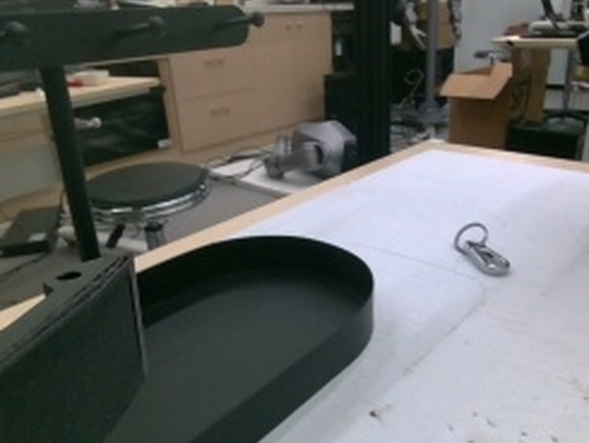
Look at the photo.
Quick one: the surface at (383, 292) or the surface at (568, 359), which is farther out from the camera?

surface at (383, 292)

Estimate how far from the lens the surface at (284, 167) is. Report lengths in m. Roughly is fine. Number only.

2.75

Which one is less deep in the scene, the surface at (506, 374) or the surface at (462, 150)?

surface at (506, 374)

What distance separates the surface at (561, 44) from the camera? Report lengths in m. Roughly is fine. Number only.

1.90

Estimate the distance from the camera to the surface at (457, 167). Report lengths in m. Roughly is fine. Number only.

0.66

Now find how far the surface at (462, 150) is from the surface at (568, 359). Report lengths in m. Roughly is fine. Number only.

0.52

